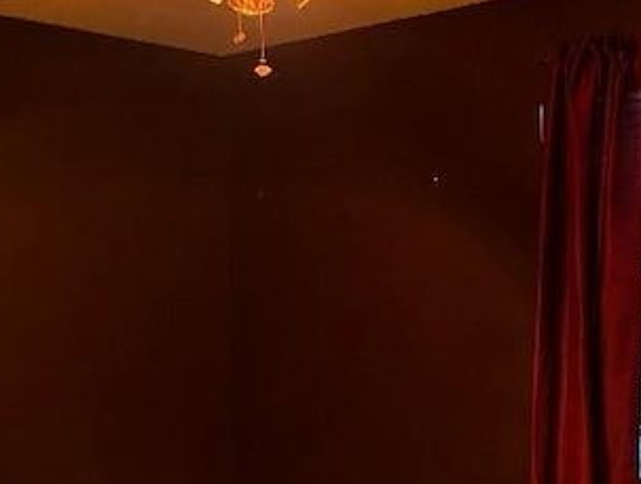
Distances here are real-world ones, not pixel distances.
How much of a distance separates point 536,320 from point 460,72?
0.99 meters

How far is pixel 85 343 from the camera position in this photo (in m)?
4.29

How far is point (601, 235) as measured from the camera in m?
3.46

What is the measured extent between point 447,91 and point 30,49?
1.58 meters

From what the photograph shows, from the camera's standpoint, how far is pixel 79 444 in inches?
167

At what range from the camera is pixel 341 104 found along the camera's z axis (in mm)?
4418

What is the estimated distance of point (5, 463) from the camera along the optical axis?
4.00 m

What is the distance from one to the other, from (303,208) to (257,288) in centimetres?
45

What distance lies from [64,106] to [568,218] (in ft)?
6.51

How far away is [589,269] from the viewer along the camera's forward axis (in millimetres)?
3490

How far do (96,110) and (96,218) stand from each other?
433 mm

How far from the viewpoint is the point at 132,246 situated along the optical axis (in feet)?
14.7

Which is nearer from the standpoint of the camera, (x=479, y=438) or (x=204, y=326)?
(x=479, y=438)

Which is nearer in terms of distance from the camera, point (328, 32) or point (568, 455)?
point (568, 455)

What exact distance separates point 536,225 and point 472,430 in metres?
0.80

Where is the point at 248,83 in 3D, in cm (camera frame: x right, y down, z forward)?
(-32, -70, 479)

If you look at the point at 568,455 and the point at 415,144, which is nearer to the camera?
the point at 568,455

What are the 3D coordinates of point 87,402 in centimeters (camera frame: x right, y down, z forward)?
(-94, 65, 429)

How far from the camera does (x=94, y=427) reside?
14.1 feet

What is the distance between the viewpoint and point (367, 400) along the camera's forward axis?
4.34 meters

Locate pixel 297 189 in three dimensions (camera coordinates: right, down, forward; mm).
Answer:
(-100, -225, 4608)
